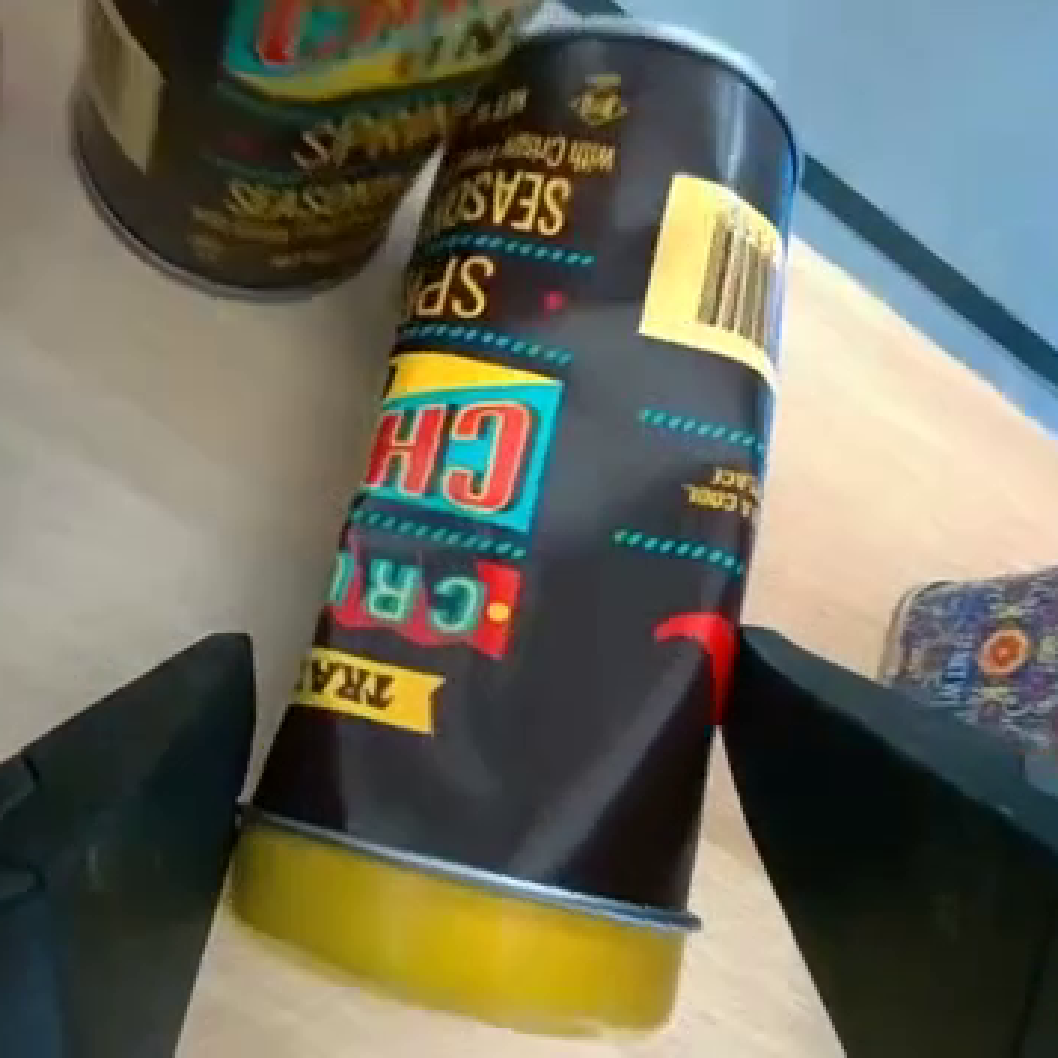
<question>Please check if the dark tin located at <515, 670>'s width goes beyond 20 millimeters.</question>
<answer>Yep</answer>
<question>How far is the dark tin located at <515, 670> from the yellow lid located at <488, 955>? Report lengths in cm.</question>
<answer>Around 2.5 centimeters.</answer>
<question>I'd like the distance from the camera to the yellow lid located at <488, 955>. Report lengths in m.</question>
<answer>0.085 meters.</answer>
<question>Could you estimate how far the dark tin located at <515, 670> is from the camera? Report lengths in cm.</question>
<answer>I'd estimate 9.2 centimeters.</answer>
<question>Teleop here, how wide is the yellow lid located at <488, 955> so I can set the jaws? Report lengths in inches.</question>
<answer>My estimate is 0.4 inches.</answer>
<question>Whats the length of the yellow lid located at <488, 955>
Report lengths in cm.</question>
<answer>I'd put the yellow lid located at <488, 955> at 4.4 centimeters.</answer>
